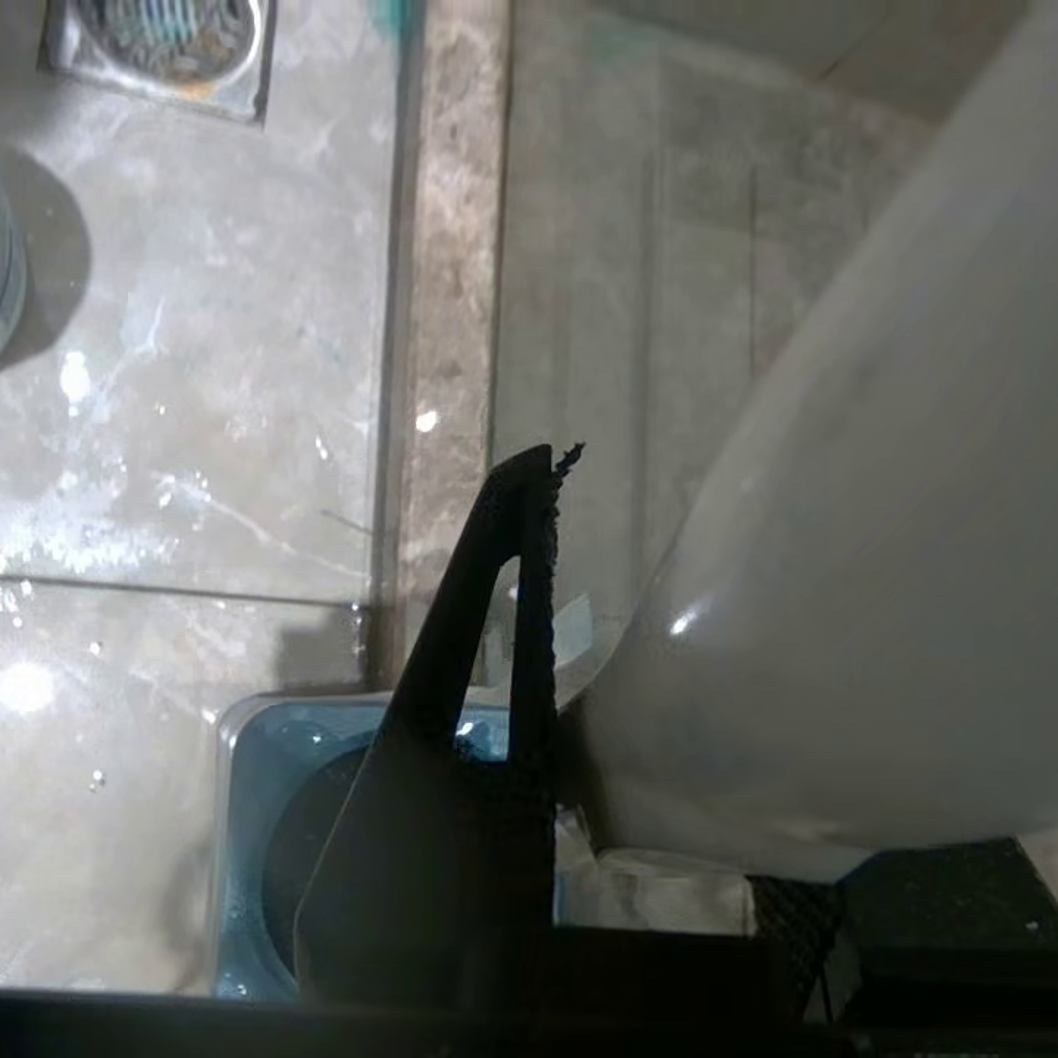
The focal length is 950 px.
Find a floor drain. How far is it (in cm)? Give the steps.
Location: (155, 43)
Opposite edges: (40, 61), (268, 61)
Apparent size = 268 - 40 = 228 px
True size ≈ 11.3 cm
Distance from the camera = focal length * true size / apparent size = 950 * 11.3 / 228 = 47.1 cm
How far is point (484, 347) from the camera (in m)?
0.480
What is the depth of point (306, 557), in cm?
48.1
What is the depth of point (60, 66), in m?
0.476
